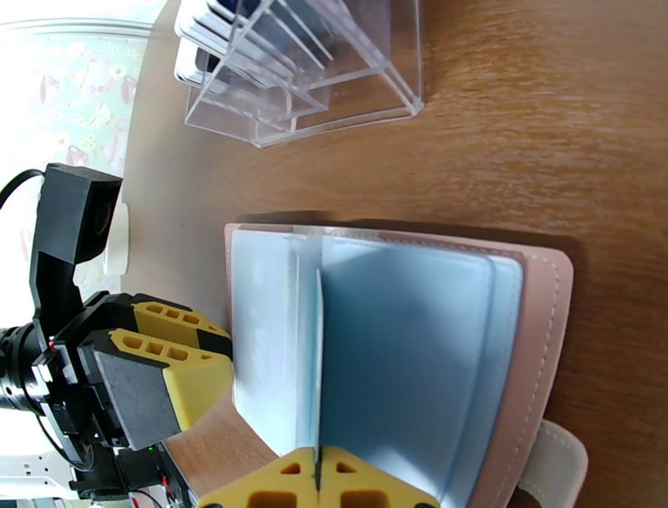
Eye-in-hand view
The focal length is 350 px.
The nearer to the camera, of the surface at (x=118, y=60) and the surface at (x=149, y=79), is the surface at (x=149, y=79).
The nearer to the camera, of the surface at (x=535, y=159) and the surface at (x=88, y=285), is the surface at (x=535, y=159).
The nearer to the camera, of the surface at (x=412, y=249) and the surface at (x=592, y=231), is the surface at (x=592, y=231).
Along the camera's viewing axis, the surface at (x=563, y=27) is 2.2 inches out.
